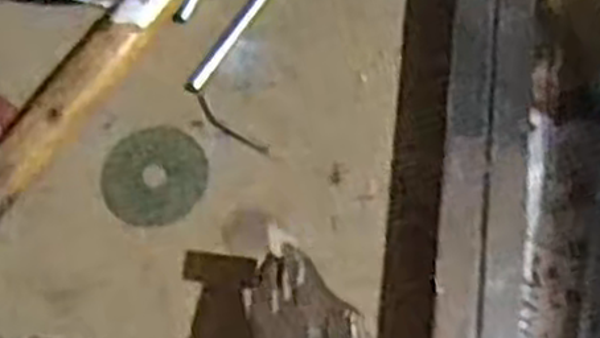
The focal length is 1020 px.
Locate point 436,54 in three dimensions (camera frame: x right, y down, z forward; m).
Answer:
(0.089, -0.075, 0.661)

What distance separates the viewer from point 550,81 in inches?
26.67

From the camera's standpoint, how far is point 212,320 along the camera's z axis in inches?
25.80

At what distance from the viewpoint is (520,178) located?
2.129ft

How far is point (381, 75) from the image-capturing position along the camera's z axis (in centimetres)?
69.7

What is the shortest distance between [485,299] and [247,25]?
256 millimetres

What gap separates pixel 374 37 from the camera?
707 mm

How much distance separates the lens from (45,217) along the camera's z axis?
685mm

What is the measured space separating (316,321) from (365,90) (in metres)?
0.191

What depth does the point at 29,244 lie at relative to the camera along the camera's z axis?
0.680 meters

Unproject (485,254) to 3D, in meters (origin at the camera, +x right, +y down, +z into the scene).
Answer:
(0.114, 0.053, 0.622)

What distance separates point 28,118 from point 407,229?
257 mm

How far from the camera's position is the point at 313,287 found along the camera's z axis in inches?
23.14

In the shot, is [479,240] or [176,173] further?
[176,173]

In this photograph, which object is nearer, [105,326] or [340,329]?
[340,329]

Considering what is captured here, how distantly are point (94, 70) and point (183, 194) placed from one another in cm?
10.1

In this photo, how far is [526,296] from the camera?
635mm

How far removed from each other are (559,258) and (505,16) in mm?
164

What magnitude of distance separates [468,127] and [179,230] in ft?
0.659

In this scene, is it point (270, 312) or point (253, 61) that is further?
point (253, 61)

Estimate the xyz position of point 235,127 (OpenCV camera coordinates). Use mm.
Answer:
(-43, -28, 696)
